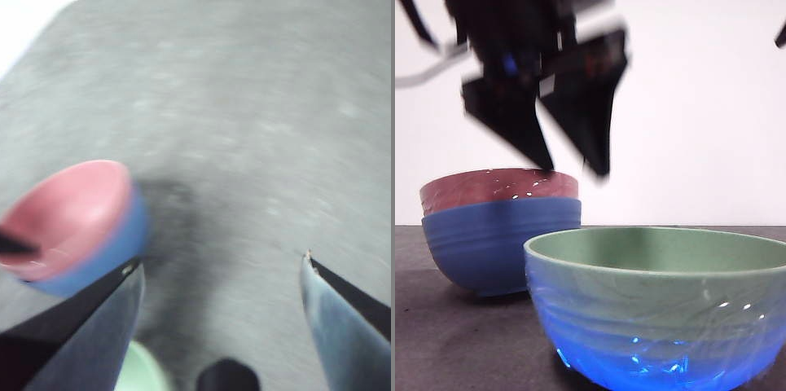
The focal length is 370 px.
the blue bowl at pixel 110,253 along-axis offset from fingertips (inches): 6.6
the blue bowl at pixel 110,253 L-R distance from jaws (inches; positive means left): 3.8
forward reach from fingertips to the red bowl at pixel 64,212 (inches): 10.2
